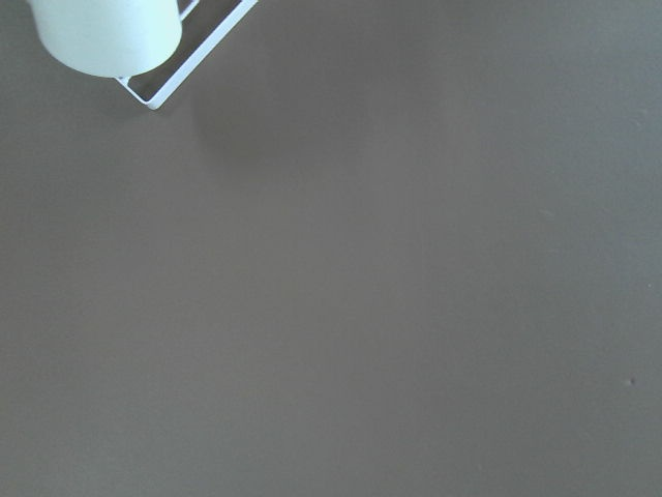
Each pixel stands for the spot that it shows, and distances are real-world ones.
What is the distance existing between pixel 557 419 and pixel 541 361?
4.3 cm

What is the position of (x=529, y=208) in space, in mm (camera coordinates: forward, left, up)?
(349, -143, 31)

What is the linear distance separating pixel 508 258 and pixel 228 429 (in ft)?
0.771

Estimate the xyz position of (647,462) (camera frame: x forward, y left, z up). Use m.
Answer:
(0.346, -0.229, -0.153)

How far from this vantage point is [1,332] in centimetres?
34.0

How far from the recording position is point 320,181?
1.135 ft

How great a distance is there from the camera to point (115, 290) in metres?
0.342

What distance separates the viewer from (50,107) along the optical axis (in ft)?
1.121

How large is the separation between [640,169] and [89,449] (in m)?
0.445

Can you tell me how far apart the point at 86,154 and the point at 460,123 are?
26.9cm

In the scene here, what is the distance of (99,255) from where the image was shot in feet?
1.122

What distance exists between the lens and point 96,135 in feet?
1.124

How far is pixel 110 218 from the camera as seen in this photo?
342 millimetres

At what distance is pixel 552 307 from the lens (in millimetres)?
348

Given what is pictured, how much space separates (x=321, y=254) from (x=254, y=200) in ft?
0.200

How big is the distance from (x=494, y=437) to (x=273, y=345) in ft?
0.564

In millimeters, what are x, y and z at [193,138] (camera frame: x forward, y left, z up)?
(345, 99, 81)

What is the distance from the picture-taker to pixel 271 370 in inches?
13.49
